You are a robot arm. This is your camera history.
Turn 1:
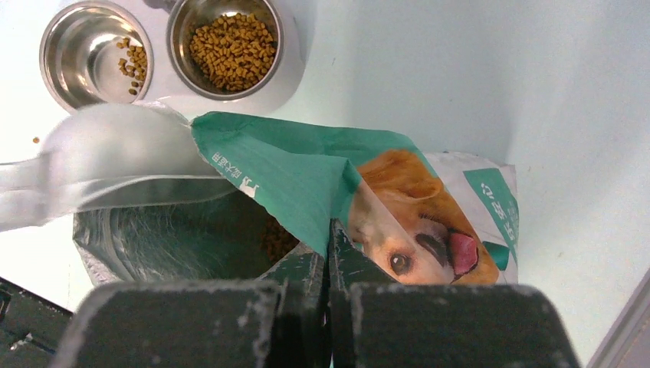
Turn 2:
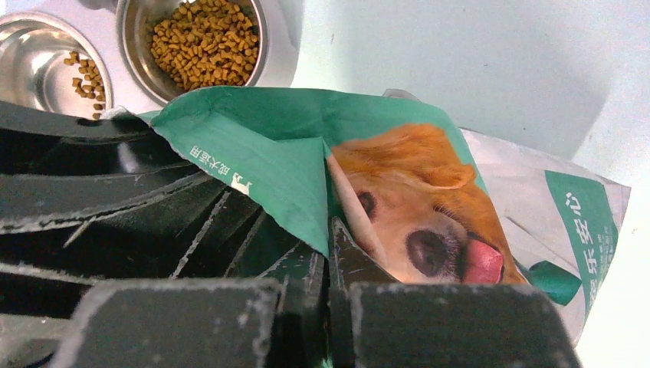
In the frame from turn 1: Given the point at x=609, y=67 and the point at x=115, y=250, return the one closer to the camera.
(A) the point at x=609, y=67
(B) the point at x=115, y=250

(B) the point at x=115, y=250

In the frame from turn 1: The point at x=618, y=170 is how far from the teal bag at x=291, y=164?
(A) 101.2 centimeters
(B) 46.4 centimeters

(B) 46.4 centimeters

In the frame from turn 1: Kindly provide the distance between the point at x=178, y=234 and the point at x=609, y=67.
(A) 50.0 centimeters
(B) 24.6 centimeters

(A) 50.0 centimeters

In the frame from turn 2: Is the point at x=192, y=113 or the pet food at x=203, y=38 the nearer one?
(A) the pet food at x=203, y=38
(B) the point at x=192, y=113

(B) the point at x=192, y=113

